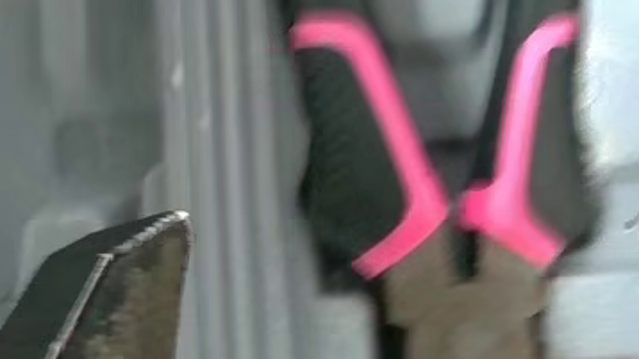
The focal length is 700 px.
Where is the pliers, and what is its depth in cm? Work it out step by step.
Position in the image: (456, 279)
Edge pixels: (302, 191), (585, 179)
Span in pixels = √((585 - 302)² + (191 - 179)²) = 283 px
Actual span ≈ 4.9 cm
Depth = focal length × actual span / span in pixels = 700 × 4.9 / 283 = 12.1 cm
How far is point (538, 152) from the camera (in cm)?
11.9
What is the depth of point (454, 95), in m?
0.132
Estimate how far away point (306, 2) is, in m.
0.122
